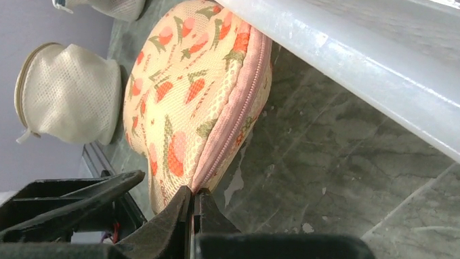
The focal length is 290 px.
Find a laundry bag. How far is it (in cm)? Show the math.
Pixel: (69, 83)
Edges: (67, 142), (69, 45)
Span in the image = sqrt((69 - 67)**2 + (142 - 45)**2) = 97 px
True span ~ 15.9 cm
Depth = focal length * true span / span in the image = 290 * 15.9 / 97 = 47.5 cm
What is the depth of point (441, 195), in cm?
14.2
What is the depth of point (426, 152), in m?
0.149
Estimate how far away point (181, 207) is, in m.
0.110
